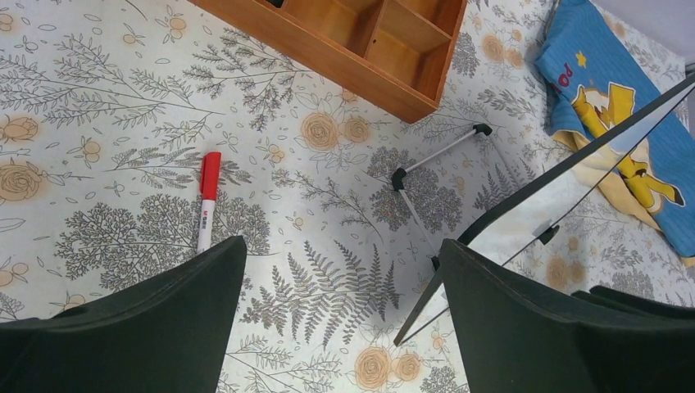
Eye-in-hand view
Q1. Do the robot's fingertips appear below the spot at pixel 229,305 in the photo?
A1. no

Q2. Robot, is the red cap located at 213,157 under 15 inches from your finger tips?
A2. yes

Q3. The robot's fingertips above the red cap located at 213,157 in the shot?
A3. no

